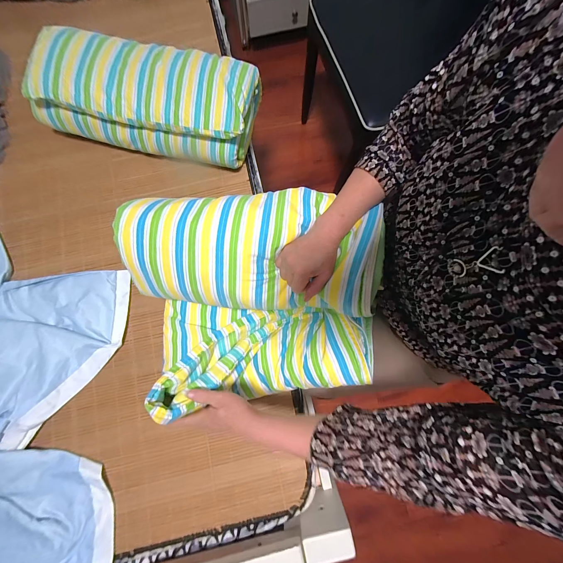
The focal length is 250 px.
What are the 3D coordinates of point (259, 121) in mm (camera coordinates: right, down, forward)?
(-99, -722, 1108)

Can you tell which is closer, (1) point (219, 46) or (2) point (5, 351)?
(2) point (5, 351)

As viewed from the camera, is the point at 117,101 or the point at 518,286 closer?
the point at 518,286

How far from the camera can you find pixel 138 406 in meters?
0.569

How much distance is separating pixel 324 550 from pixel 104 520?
45.8 centimetres

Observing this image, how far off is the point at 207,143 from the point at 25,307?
58.6 centimetres

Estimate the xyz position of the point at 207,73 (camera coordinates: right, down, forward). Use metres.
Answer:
(-0.169, -0.475, 0.560)

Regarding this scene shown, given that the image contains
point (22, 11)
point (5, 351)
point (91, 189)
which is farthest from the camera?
point (22, 11)

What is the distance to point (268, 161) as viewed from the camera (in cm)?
115.8

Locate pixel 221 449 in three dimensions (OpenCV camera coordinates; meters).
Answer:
(-0.135, 0.377, 0.549)

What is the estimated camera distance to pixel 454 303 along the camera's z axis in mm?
261

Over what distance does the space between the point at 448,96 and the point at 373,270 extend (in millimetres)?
218

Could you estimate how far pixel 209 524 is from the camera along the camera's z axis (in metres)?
0.516

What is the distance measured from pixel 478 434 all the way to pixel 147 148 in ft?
2.696

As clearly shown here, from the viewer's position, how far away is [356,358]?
0.450 m

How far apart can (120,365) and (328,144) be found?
4.092ft

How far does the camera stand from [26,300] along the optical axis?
0.588 metres

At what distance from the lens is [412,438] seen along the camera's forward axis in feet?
0.920

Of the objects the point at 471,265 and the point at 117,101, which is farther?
the point at 117,101

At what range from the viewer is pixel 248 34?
3.740 feet

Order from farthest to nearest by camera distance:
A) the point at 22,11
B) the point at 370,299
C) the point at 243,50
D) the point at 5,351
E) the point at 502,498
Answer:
1. the point at 243,50
2. the point at 22,11
3. the point at 5,351
4. the point at 370,299
5. the point at 502,498

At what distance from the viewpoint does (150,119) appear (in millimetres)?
560

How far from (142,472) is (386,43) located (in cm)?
146.6
